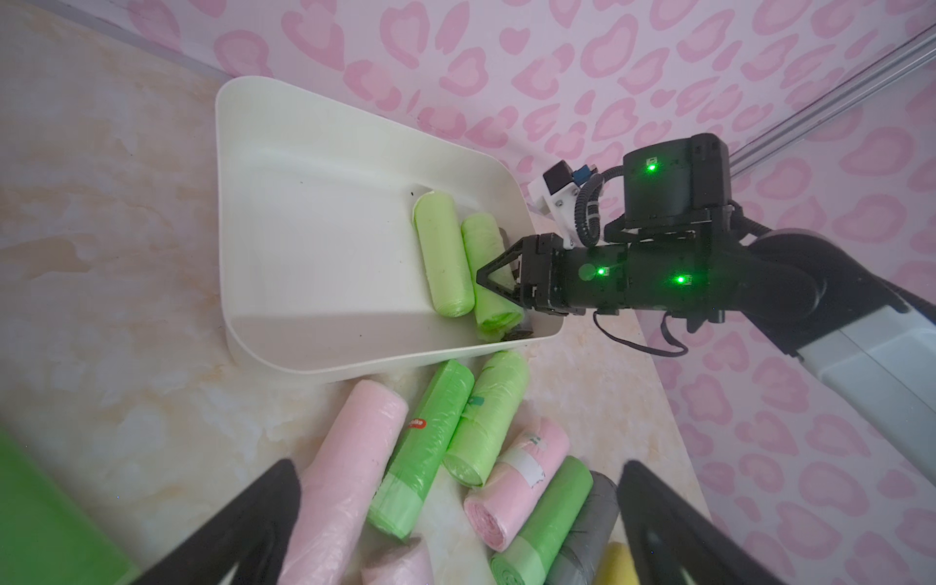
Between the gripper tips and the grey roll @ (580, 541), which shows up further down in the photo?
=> The grey roll @ (580, 541) is further down in the photo.
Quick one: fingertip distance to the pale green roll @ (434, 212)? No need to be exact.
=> About 332mm.
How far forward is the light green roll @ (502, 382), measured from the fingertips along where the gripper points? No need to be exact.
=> About 207mm along the axis.
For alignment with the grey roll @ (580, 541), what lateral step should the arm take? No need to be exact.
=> Should be 125mm to the right.
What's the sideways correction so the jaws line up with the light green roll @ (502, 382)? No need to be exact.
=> Close to 47mm to the right.
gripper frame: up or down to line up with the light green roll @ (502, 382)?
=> Go down.
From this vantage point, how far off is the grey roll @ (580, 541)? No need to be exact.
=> 334mm.
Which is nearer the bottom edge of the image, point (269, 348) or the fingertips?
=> The fingertips are nearer the bottom of the image than point (269, 348).
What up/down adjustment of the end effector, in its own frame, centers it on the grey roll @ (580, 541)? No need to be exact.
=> Go 276mm down.
